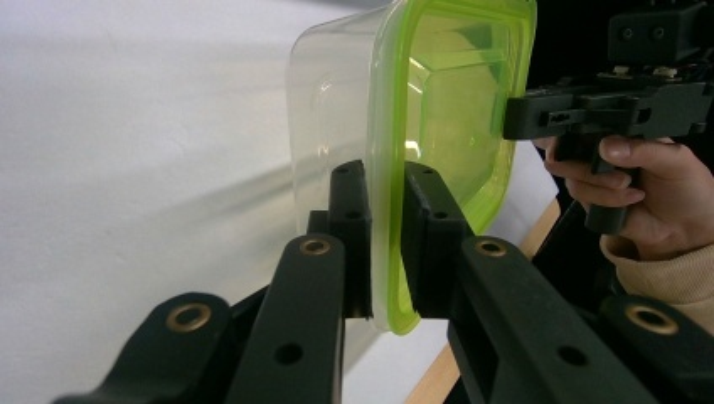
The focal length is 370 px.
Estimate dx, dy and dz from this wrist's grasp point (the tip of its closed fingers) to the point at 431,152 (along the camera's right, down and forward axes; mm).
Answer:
(34, -21, 84)

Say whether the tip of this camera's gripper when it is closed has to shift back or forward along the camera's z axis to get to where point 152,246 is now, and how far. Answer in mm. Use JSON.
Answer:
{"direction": "forward", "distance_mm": 31}

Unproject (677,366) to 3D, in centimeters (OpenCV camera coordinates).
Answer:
(4.4, 2.2, 5.0)

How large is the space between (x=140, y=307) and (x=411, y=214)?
102mm

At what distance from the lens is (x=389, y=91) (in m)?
0.095

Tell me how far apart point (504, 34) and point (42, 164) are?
206 millimetres

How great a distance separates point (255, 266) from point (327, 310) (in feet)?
0.373

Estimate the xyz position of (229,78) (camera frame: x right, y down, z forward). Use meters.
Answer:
(-0.070, -0.068, 0.200)

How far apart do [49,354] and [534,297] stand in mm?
133

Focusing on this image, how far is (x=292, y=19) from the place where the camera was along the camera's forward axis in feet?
0.844

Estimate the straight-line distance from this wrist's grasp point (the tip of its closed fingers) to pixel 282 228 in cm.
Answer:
8.8

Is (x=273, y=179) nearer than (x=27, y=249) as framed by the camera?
No

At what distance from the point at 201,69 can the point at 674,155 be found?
10.91 inches

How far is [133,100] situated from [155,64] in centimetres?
2.5

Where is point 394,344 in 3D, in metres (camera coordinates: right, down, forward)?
(0.021, 0.078, 0.200)

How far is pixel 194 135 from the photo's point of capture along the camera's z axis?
6.72 inches

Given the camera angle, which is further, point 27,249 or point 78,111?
point 78,111

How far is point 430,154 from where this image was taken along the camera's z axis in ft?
0.627

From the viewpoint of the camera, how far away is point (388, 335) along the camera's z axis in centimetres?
20.0

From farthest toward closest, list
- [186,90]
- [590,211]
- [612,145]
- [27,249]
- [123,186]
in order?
[590,211]
[612,145]
[186,90]
[123,186]
[27,249]

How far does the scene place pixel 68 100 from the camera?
0.140 m

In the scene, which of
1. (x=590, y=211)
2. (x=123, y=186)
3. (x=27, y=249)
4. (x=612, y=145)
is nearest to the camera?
(x=27, y=249)

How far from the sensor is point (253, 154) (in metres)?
0.189

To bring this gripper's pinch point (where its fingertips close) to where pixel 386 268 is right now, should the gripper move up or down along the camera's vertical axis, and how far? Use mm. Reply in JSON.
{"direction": "down", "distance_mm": 24}

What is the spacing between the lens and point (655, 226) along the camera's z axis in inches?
10.49

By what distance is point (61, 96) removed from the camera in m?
0.139

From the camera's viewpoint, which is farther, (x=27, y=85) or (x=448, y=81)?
(x=448, y=81)
